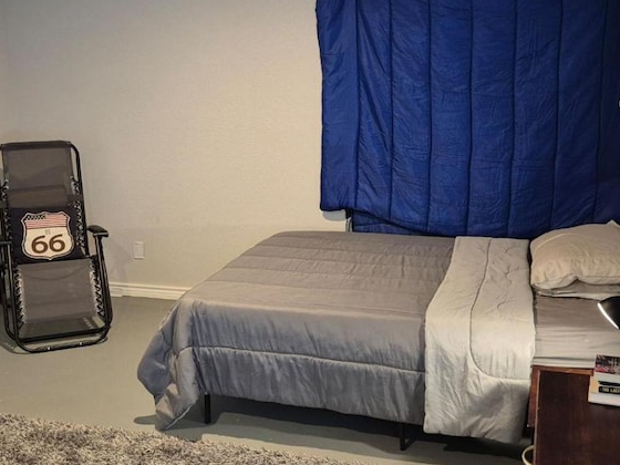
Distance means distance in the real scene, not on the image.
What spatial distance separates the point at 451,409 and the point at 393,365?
250 millimetres

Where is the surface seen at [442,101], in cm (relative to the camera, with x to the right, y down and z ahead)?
(68, -67, 388)

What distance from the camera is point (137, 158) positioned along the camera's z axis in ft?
15.0

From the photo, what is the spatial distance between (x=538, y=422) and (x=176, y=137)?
308 cm

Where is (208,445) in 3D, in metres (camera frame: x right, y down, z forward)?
(-0.39, 0.81, 2.88)

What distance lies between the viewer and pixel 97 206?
4708 millimetres

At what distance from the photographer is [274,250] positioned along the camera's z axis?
3659 mm

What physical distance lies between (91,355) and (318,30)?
2064mm

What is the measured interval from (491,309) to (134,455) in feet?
4.63

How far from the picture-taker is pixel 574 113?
146 inches

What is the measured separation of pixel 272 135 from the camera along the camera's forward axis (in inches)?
169

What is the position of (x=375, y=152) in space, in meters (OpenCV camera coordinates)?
(0.35, -0.43, 4.04)

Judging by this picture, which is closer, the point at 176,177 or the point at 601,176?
the point at 601,176

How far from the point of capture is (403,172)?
400 centimetres

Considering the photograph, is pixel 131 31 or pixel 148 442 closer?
pixel 148 442

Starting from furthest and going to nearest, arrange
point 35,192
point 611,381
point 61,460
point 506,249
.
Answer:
point 35,192, point 506,249, point 61,460, point 611,381

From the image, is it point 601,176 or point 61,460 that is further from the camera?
point 601,176

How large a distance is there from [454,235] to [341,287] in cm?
111

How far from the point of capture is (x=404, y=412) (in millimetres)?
2768

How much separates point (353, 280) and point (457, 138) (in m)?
1.15

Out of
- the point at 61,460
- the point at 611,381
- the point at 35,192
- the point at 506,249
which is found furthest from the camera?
the point at 35,192

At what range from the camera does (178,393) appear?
2.94 metres

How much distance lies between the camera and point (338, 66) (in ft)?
13.3
